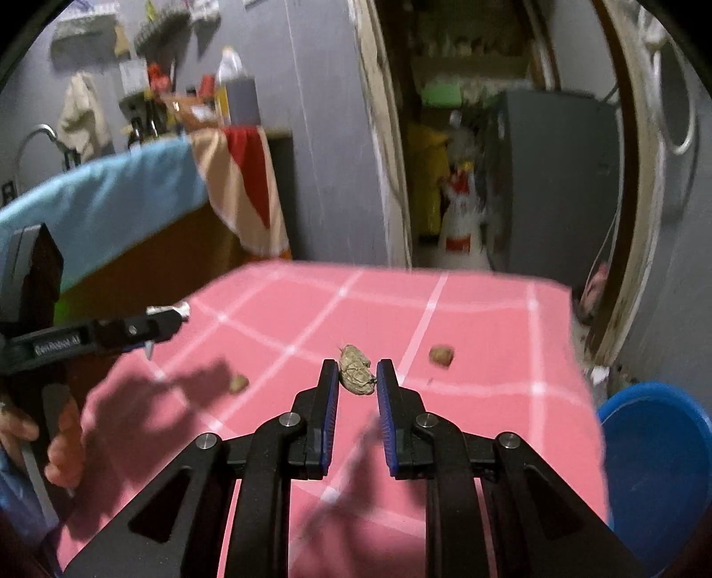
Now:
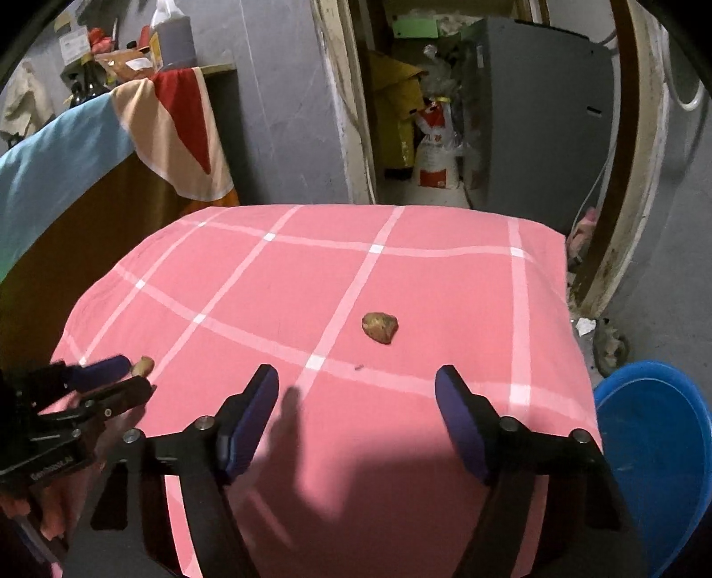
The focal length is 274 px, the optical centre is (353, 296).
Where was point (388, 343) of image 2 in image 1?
[449, 366]
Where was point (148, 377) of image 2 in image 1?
[245, 393]
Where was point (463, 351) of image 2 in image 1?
[502, 372]
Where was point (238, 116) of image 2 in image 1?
[292, 178]
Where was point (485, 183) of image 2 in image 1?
[506, 247]
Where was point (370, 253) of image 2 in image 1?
[427, 308]
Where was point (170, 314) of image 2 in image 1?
[260, 345]
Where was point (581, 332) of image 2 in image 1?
[595, 380]
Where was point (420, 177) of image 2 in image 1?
[446, 241]
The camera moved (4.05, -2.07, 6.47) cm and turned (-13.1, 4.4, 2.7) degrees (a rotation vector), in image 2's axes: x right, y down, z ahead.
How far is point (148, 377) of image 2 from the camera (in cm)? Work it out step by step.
In image 1: (245, 393)
Lens distortion: too large to triangulate
Depth ≈ 14.7 cm
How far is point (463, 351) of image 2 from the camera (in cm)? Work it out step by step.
In image 1: (502, 372)
Lens distortion: too large to triangulate
Depth ≈ 12.4 cm
